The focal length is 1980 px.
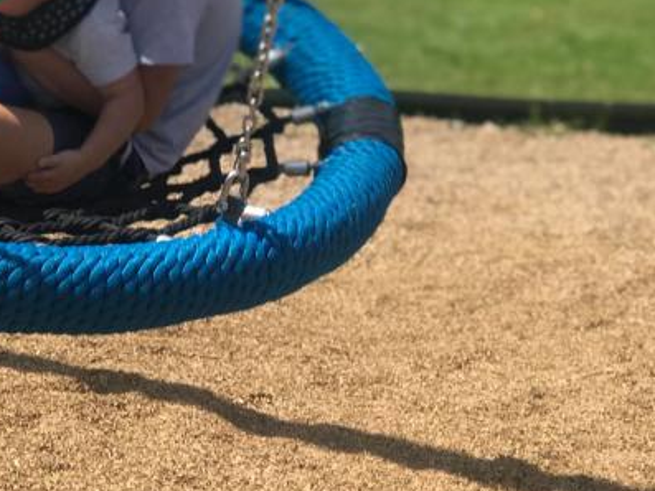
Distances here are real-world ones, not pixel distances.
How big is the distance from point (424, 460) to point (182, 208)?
100cm

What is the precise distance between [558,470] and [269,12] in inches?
56.5

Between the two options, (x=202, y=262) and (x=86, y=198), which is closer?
(x=202, y=262)

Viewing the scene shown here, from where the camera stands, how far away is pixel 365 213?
119 inches

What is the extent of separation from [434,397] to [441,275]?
28.8 inches

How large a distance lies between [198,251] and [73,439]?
4.15 feet

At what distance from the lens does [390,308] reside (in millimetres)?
4637

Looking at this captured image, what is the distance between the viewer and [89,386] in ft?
13.4

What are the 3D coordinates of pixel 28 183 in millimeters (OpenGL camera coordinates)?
(-469, 97, -3101)

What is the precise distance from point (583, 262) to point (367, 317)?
0.69 metres

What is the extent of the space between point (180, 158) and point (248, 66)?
0.98m

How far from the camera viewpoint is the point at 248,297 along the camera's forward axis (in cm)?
274

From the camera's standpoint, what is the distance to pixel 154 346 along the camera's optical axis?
4364 mm

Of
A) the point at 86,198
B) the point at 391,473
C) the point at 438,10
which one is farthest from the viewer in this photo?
the point at 438,10

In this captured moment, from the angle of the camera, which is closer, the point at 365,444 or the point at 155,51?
the point at 155,51

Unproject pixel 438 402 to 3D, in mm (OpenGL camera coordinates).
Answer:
(231, -330, -4141)

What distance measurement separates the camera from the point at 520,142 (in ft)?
19.9

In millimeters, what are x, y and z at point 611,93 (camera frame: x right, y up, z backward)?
(974, 523, -6860)

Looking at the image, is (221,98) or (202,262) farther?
(221,98)

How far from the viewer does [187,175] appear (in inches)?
222

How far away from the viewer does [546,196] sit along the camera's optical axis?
553cm

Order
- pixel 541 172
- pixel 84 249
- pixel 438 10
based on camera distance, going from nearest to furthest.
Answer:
pixel 84 249 < pixel 541 172 < pixel 438 10

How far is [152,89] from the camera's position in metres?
3.27
